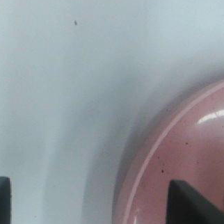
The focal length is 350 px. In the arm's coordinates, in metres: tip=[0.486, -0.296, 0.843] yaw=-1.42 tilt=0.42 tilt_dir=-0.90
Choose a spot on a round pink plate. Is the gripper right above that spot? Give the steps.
Round pink plate: at (197, 141)
Spot straight below the gripper: (40, 148)
Error right in the picture ≈ 0.096 m
Error up in the picture ≈ 0.000 m
Picture right, in the arm's axes = (cos(yaw), sin(yaw)) = (cos(-1.42), sin(-1.42)) = (0.150, -0.989)
Picture up, in the arm's axes = (-sin(yaw), cos(yaw)) = (0.989, 0.150)
Move = error right × picture right + error up × picture up = 0.096 × (0.150, -0.989) + 0.000 × (0.989, 0.150) = (0.014, -0.095) m
Target = tip + move = (0.486, -0.296) + (0.014, -0.095) = (0.500, -0.391) m
Length of the move = √(0.014² + (-0.095)²) = 0.096 m
Lined up (within 0.02 m)? 0.096 ≥ 0.02, so no
